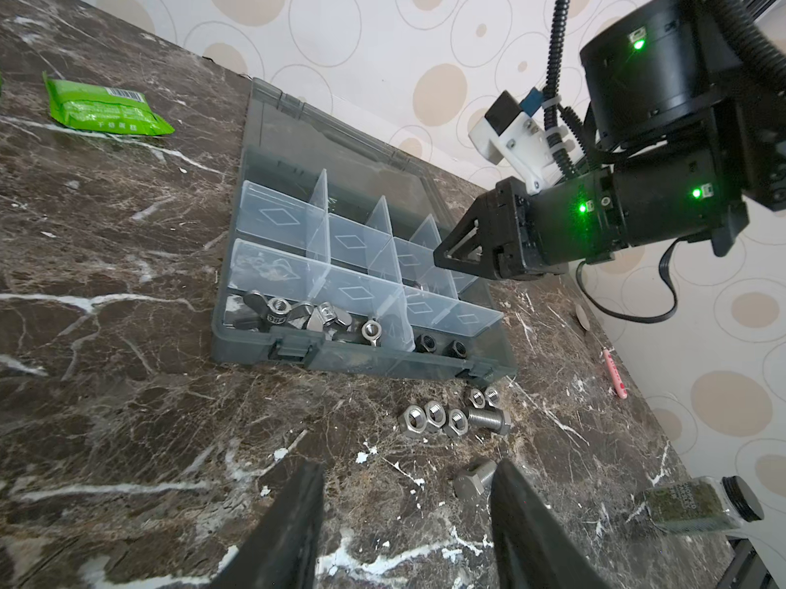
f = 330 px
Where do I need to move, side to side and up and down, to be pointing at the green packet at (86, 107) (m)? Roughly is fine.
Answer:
left 0.26 / up 0.09
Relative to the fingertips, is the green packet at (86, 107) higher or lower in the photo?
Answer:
higher
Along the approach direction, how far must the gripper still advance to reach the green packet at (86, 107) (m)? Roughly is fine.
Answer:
0.25
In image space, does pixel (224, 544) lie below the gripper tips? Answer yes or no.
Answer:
yes
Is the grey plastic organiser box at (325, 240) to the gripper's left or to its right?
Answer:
left
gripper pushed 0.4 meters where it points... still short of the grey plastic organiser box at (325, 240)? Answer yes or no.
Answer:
no
